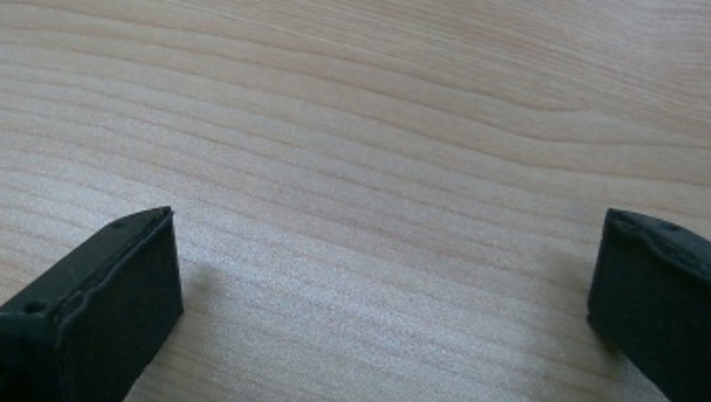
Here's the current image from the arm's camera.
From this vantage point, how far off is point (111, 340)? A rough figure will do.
Around 0.06 m
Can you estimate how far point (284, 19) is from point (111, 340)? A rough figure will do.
Around 0.11 m
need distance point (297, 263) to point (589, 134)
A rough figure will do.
Around 0.08 m
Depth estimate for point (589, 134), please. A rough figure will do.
Around 0.12 m
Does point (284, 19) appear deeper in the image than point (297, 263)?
Yes
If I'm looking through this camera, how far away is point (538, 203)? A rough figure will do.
Around 0.11 m
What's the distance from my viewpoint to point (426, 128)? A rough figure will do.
Around 0.12 m
